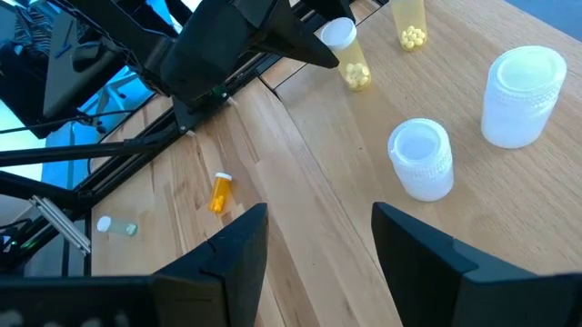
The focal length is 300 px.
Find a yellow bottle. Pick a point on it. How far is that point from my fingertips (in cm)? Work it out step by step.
Where the fingertips would meet: pixel (325, 214), depth ≈ 10.9 cm
Yellow bottle: pixel (338, 32), depth ≈ 22.0 cm
Ahead = object depth - fingertip depth = 22.0 - 10.9 = 11.1 cm
Right of the fingertips ≈ 2.1 cm
Down from the fingertips ≈ -11.7 cm
Total distance = sqrt(ahead^2 + right^2 + down^2) = sqrt(11.1^2 + 2.1^2 + (-11.7)^2) = 16.3 cm
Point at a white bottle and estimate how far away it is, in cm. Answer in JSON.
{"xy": [528, 69], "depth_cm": 14.7}
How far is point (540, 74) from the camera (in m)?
0.144
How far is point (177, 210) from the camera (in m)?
0.526
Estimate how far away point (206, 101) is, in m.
0.567
